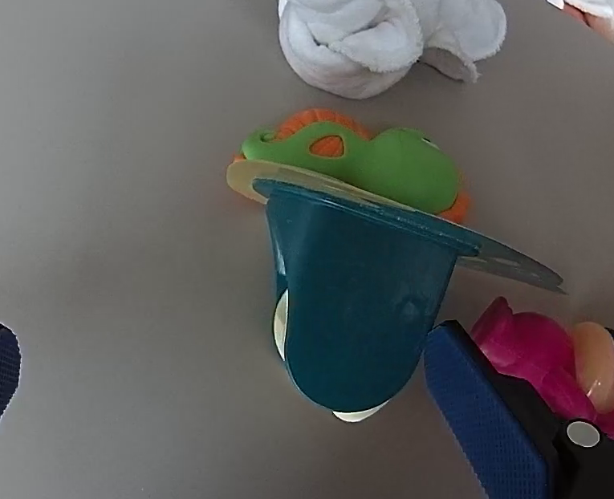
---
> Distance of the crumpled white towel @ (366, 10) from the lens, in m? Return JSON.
{"value_m": 0.142}
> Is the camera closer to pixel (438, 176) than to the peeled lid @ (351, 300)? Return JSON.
{"value": false}
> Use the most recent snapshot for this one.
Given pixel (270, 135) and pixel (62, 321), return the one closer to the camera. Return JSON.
{"value": "pixel (62, 321)"}
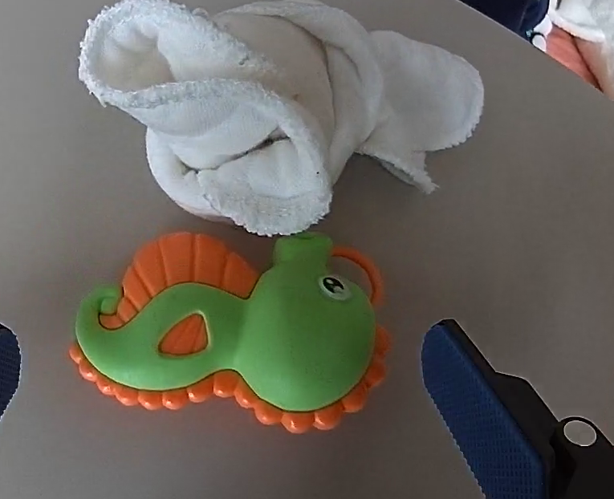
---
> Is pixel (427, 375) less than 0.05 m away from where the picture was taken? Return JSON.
{"value": false}
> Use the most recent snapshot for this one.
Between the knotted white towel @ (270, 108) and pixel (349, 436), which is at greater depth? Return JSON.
{"value": "pixel (349, 436)"}
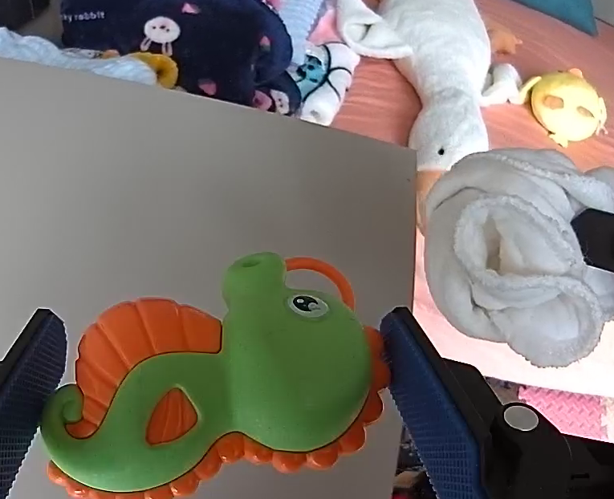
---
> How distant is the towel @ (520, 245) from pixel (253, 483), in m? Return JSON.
{"value_m": 0.161}
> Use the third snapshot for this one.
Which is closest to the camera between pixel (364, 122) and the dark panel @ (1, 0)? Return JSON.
{"value": "dark panel @ (1, 0)"}
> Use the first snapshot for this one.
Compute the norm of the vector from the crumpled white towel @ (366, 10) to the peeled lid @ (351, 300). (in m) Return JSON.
{"value_m": 0.091}
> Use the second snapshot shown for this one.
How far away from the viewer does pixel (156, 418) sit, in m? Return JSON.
{"value_m": 0.118}
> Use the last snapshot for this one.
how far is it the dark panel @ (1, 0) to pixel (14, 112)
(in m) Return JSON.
{"value_m": 0.248}
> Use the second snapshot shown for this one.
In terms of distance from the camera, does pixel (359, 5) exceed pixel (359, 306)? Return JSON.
{"value": true}
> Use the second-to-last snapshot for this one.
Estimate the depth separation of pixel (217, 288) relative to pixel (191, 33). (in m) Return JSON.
{"value_m": 0.029}
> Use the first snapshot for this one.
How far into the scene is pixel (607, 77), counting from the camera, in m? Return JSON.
{"value_m": 0.262}
